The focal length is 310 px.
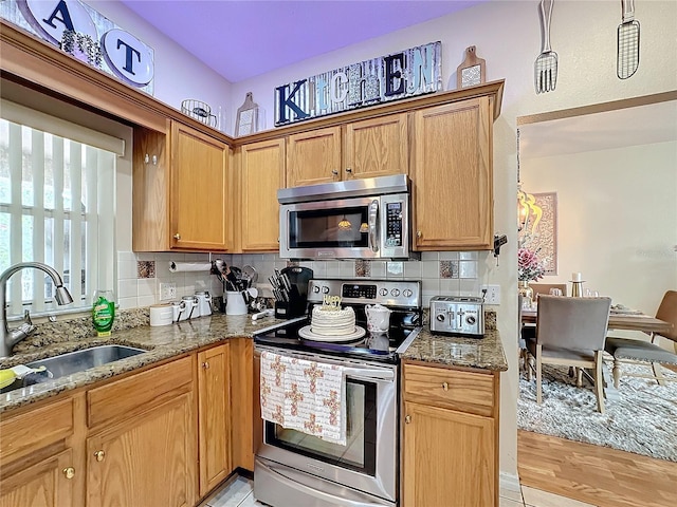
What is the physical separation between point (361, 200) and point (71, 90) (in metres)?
1.44

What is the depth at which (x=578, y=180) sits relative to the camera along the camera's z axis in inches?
176

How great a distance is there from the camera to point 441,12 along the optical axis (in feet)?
6.50

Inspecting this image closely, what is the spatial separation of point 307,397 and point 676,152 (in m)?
5.49

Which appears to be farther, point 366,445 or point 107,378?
point 366,445

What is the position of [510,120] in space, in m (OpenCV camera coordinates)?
(1.01, -0.78, 1.83)

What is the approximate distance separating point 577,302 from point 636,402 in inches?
44.2

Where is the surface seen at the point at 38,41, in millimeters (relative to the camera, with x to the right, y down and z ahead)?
(-1205, -852, 1256)

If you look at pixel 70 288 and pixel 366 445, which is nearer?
pixel 366 445

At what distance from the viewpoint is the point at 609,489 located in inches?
70.9

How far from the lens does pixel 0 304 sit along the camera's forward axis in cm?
132

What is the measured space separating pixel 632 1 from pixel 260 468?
312 centimetres

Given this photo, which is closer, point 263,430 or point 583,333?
point 263,430

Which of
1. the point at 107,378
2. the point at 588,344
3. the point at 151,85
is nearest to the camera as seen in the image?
the point at 107,378

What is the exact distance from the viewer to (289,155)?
2.10 m

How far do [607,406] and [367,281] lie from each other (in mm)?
2549

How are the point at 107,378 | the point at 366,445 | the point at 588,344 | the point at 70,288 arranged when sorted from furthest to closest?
the point at 588,344 > the point at 70,288 > the point at 366,445 > the point at 107,378

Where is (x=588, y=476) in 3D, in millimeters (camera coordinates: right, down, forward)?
(1522, 1361, 1901)

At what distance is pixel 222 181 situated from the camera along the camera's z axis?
2250 millimetres

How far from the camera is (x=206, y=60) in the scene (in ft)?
7.98

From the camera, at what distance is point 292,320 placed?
208 cm

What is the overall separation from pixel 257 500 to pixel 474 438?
1.22 m

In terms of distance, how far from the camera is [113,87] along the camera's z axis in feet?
5.09
